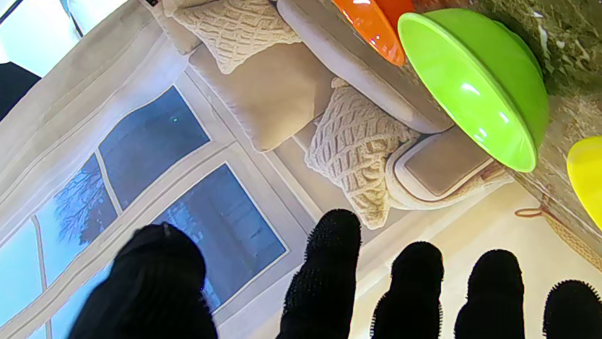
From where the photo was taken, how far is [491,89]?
0.747 feet

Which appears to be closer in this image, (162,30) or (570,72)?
(570,72)

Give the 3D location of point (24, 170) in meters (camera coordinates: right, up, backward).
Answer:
(-0.614, -0.008, -0.983)

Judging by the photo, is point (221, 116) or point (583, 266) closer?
point (583, 266)

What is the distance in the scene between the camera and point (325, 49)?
77.9cm

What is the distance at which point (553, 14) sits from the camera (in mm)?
209

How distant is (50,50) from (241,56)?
172.3 centimetres

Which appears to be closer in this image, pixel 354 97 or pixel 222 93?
pixel 354 97

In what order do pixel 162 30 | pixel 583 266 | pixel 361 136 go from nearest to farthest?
1. pixel 583 266
2. pixel 361 136
3. pixel 162 30

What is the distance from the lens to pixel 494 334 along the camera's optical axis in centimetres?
9.2

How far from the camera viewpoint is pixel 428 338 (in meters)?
0.10

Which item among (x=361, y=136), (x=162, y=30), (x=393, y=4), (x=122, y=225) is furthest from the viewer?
(x=162, y=30)

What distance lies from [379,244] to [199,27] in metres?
0.61

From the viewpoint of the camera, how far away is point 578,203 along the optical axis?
0.38m

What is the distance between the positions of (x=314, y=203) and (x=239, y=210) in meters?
0.13

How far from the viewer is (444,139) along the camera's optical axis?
0.61 metres

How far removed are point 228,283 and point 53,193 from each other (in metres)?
0.51

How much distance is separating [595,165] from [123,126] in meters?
0.88

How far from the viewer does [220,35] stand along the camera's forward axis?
87.0 cm

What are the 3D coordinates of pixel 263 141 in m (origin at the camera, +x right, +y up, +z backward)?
(-0.063, 0.048, -0.714)

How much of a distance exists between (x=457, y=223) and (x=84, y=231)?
695mm

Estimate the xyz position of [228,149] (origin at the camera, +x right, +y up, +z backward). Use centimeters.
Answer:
(-12.6, 3.5, -74.0)

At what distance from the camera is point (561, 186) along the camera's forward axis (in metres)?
0.38
